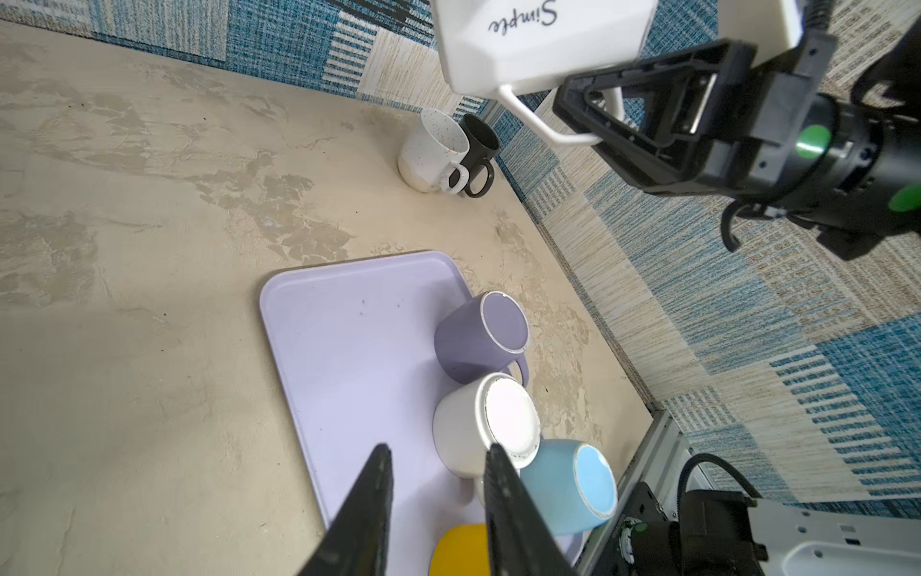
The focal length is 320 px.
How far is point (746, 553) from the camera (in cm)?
29.5
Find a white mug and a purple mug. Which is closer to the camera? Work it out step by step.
White mug: at (436, 147), depth: about 47.0 cm
Purple mug: at (481, 337), depth: about 34.3 cm
Depths: 34.3 < 47.0
Closer to the camera: purple mug
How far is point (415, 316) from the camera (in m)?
0.409
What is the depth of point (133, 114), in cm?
33.9
